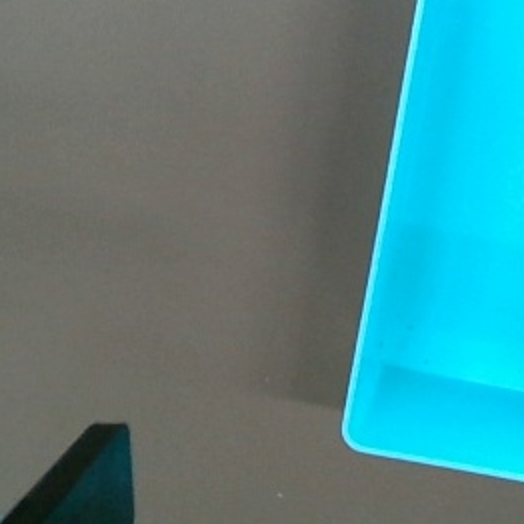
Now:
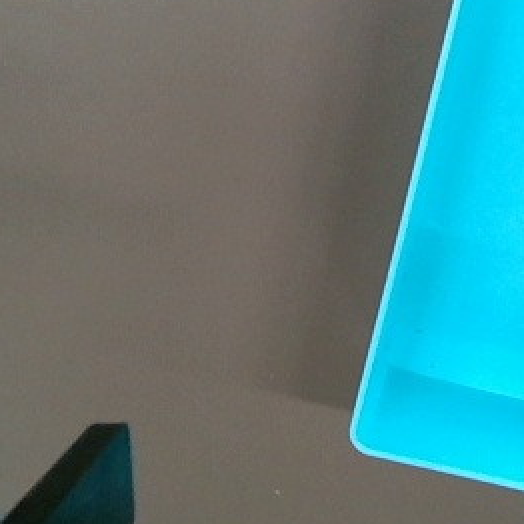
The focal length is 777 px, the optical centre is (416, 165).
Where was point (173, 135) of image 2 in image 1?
[155, 144]
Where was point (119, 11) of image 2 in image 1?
[94, 24]
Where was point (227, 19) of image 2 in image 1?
[201, 26]
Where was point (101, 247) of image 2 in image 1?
[90, 259]
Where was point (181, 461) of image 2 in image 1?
[182, 468]
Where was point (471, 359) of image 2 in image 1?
[464, 352]
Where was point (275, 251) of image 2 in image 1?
[262, 254]
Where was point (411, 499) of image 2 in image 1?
[412, 495]
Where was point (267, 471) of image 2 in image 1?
[268, 474]
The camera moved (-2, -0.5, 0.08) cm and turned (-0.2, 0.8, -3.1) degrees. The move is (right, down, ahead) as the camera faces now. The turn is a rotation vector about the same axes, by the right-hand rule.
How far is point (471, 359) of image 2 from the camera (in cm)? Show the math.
Match in image 1: (464, 352)
Lens distortion: small
With the camera's turn undone = (464, 352) rotated by (0.2, -0.8, 3.1) degrees = (443, 351)
Parallax in x = 443 - 471 = -28 px
Pixels from centre = 443 - 416 = 27 px
Depth = (focal length * move right - pixels from centre * move ahead) / parallax = (777 * (-2) - 27 * 0.08) / (-28) = (-1554 - 2.16) / (-28) = -1556.16 / (-28) = 55.6 cm
